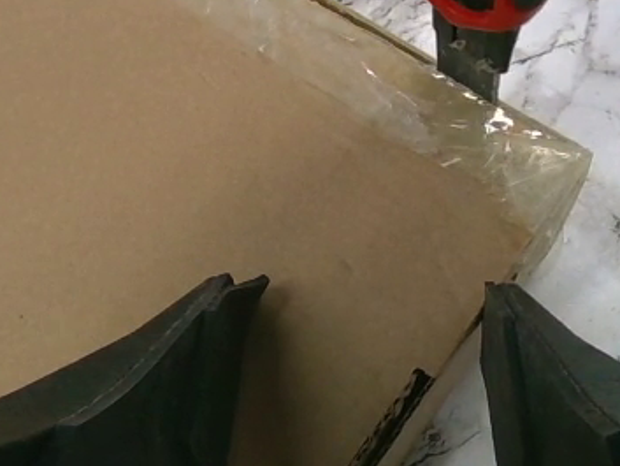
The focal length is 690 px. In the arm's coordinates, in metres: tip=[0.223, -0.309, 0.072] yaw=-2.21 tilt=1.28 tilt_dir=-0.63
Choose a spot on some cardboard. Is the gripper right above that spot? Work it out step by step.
Cardboard: at (90, 115)
Going straight down, the gripper lands at: (362, 298)
Error right in the image ≈ -0.068 m
Error up in the image ≈ 0.046 m
Image right, in the arm's axes = (cos(yaw), sin(yaw)) = (cos(-2.21), sin(-2.21)) = (-0.597, -0.803)
Image up, in the arm's axes = (-sin(yaw), cos(yaw)) = (0.803, -0.597)
Move = error right · image right + error up · image up = -0.068 · (-0.597, -0.803) + 0.046 · (0.803, -0.597) = (0.078, 0.027) m
New position = tip + move = (0.223, -0.309) + (0.078, 0.027) = (0.301, -0.282) m
Distance to move = √(0.078² + 0.027²) = 0.083 m
Lined up (within 0.02 m)? 0.083 ≥ 0.02, so no
